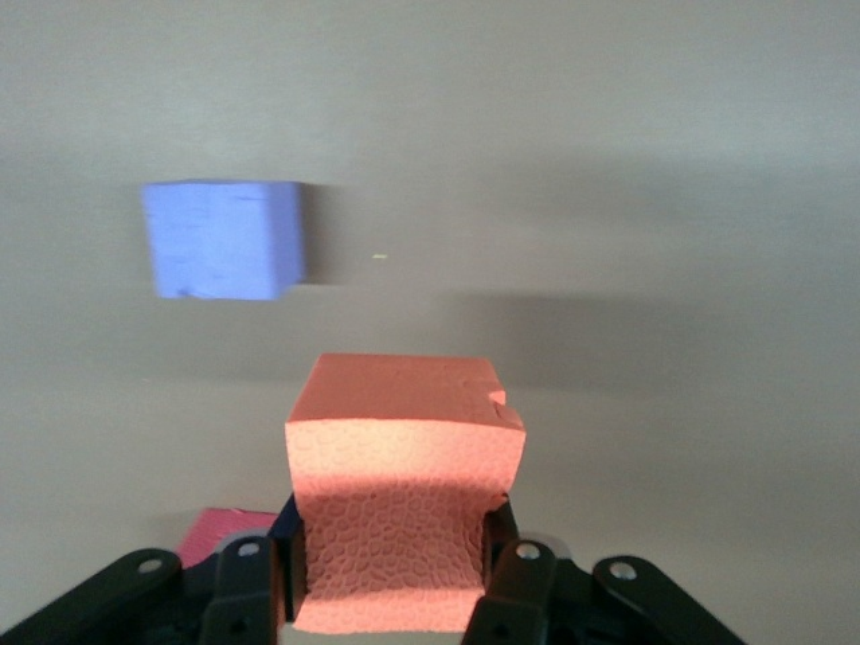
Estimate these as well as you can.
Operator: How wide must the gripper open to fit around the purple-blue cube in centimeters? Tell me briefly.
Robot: 8.2 cm or so.
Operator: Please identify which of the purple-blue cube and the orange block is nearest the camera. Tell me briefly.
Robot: It's the orange block.
